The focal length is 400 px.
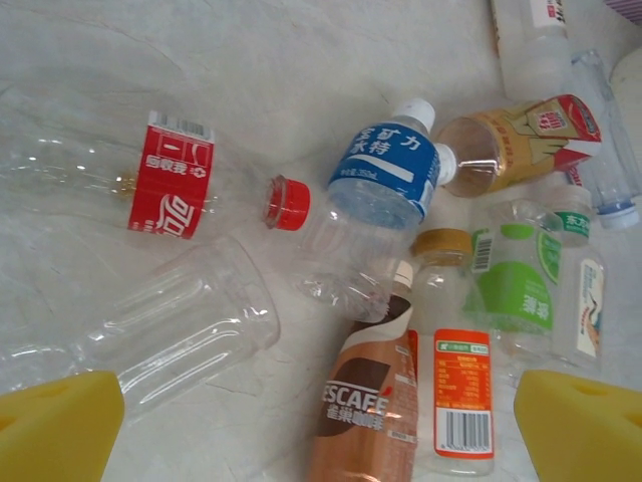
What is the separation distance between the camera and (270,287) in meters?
0.256

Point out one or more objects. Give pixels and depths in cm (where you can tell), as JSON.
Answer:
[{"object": "clear bottle", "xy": [186, 326]}, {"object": "bottles", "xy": [381, 191], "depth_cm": 23.6}]

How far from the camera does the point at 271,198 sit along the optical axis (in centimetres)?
22.4

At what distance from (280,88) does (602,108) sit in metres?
0.327

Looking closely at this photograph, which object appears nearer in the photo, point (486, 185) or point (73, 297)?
point (73, 297)

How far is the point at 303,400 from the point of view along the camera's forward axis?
10.03 inches

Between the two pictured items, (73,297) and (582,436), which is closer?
(582,436)

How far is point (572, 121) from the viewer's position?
1.082 ft

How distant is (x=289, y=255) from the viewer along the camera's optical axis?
0.867 ft

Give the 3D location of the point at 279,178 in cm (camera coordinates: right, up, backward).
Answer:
(-2.1, 3.7, -22.9)

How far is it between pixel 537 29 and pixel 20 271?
43.5cm

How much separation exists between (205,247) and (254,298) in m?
0.044

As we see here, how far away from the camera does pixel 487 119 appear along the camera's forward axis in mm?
289

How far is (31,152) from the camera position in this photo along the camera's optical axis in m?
0.170

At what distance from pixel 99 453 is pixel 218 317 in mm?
154

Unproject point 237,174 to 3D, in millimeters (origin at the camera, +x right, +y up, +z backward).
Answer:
(-41, 36, -208)

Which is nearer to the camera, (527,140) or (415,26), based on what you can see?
(527,140)

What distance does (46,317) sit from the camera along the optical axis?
0.655ft
